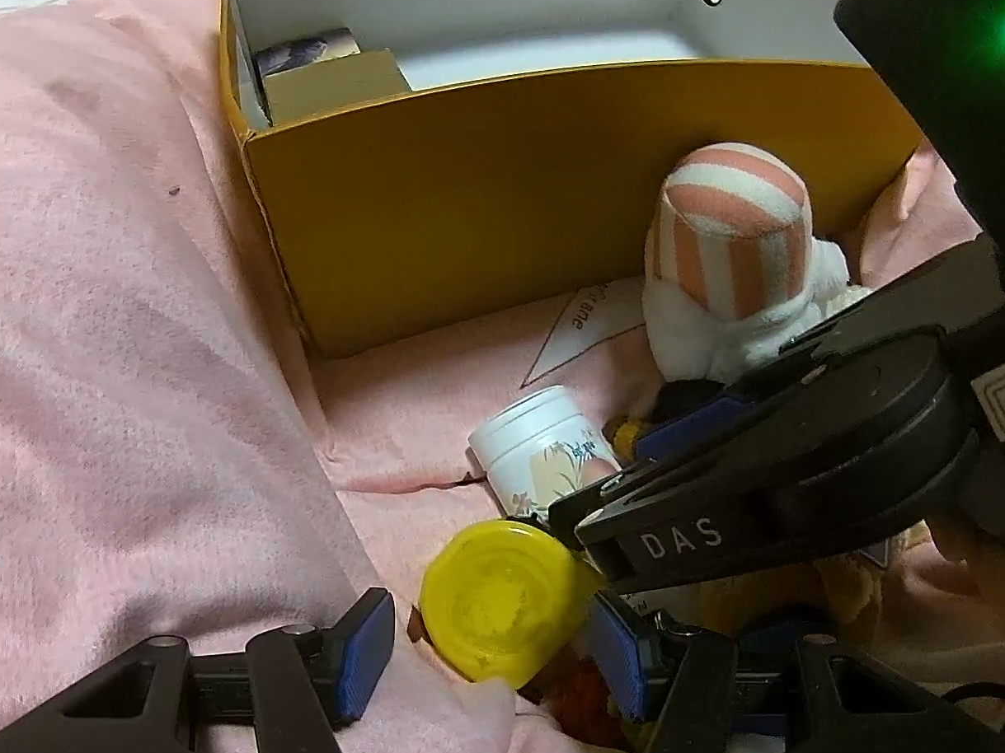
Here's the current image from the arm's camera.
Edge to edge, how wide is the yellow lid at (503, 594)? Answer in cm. Approximately 4.4 centimeters
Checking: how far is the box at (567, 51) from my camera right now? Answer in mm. Approximately 314 millimeters
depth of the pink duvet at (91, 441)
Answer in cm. Approximately 10.0 centimeters
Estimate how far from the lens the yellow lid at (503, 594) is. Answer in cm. Approximately 17.1 centimeters
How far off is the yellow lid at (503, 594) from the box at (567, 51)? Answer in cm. Approximately 32.1 centimeters
